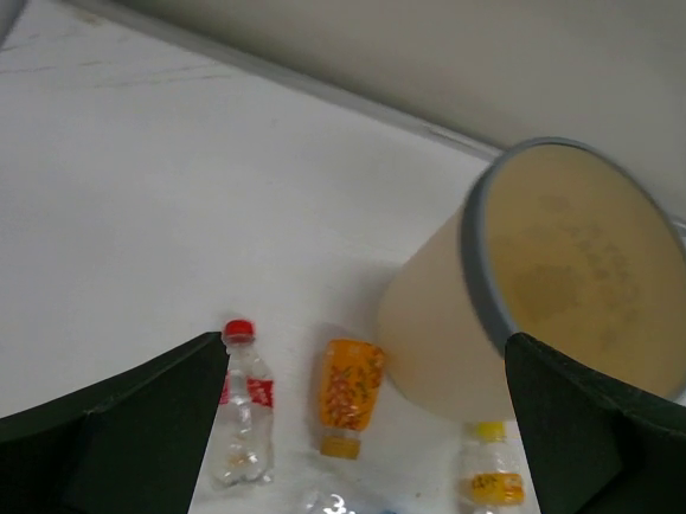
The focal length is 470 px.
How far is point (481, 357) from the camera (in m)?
0.36
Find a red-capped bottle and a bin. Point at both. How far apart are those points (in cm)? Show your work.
Red-capped bottle: at (243, 409), depth ≈ 41.4 cm
Bin: at (431, 345), depth ≈ 43.1 cm
Offset across the image ≈ 17.9 cm
Depth offset = 43.1 - 41.4 = 1.7 cm
Total distance = √(offset across the image² + depth offset²) = √(17.9² + 1.7²) = 18.0 cm
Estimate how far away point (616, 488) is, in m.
0.08
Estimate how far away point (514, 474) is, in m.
0.51
